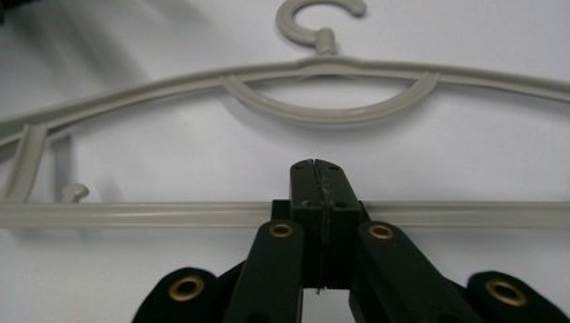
1. camera to pixel 70,249 longer than camera to pixel 270,248? Answer in JSON.
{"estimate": true}
2. camera to pixel 46,77 longer than camera to pixel 346,162? Answer in JSON.
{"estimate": true}
3. camera to pixel 520,290 longer than camera to pixel 123,191? Answer in JSON.
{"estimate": false}
4. I need the actual distance from pixel 399,102 to pixel 70,249, not the on-screen one. (Unit: cm) Roughly is fine. Answer in JSON.
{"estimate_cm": 18}
